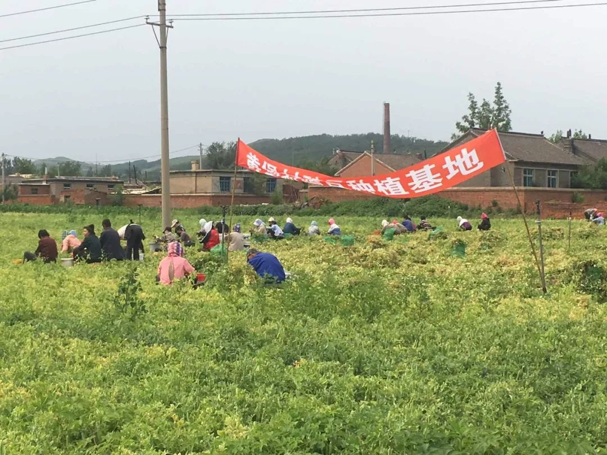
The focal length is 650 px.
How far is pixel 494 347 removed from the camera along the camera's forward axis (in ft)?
21.3

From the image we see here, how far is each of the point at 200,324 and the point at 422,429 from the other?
3.91 meters

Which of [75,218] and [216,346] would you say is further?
[75,218]

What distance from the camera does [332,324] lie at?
774 centimetres

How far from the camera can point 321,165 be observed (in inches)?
2982

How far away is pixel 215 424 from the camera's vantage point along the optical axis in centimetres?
458

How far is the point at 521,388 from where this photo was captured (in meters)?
5.29

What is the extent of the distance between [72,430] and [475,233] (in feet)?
55.3

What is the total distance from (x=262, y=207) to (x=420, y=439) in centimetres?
4126

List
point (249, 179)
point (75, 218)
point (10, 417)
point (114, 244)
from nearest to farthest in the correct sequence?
point (10, 417), point (114, 244), point (75, 218), point (249, 179)

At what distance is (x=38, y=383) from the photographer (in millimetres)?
5254

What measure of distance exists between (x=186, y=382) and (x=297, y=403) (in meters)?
1.16

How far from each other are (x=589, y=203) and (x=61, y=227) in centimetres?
2699

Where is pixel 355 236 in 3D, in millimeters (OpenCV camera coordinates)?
(1753, 294, 21859)

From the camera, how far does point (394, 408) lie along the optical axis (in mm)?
4793

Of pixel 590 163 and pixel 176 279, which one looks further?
pixel 590 163

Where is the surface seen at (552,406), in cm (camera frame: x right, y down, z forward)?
(189, 136, 492)

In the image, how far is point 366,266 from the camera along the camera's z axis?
13.9 meters

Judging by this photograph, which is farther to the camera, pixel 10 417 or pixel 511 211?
pixel 511 211

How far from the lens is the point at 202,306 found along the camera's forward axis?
8.88 metres

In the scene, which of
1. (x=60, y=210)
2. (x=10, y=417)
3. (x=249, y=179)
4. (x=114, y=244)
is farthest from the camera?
(x=249, y=179)

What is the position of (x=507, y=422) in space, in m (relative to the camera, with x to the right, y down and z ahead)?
(1.46, 1.40, 4.66)

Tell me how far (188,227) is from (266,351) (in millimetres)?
21936
